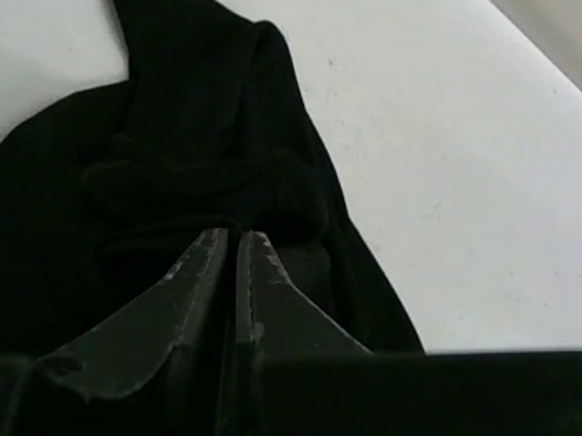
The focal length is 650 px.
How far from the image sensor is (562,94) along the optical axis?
0.691 meters

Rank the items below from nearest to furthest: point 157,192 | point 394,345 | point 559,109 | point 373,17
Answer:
1. point 157,192
2. point 394,345
3. point 373,17
4. point 559,109

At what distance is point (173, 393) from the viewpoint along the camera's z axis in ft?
0.241

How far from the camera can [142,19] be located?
339 mm

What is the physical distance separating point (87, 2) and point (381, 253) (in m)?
0.242

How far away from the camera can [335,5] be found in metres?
0.462

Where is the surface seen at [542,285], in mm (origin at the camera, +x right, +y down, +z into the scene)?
(215, 57, 572)

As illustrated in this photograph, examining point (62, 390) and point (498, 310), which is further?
point (498, 310)

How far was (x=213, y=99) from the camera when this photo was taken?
34.5 centimetres

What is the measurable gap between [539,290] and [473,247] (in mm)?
97

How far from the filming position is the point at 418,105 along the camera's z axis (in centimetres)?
50.5

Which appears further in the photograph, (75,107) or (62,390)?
(75,107)

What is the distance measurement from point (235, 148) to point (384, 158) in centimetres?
14.7

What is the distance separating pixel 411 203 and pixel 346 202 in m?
0.068

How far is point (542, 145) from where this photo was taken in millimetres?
632

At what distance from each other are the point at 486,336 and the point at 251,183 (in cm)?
25.6

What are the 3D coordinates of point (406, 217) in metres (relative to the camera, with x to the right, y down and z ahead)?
(0.081, -0.001, 0.465)

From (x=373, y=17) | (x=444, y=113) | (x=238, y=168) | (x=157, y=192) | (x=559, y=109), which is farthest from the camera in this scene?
(x=559, y=109)

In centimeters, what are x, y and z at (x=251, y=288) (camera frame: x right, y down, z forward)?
(-0.6, 1.1, 10.5)

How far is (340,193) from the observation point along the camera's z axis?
1.345ft

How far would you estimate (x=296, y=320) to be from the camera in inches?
3.61

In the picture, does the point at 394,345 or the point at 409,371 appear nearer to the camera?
the point at 409,371

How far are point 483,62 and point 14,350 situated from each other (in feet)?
1.578
